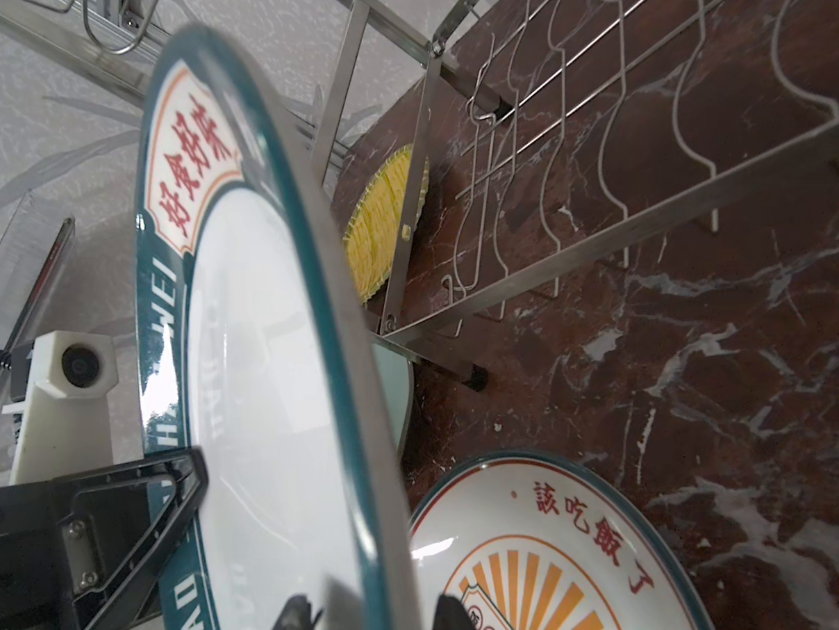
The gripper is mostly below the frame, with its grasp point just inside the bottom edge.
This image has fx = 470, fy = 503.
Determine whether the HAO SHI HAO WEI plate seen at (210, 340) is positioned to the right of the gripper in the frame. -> no
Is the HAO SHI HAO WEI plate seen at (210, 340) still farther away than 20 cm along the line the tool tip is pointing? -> no
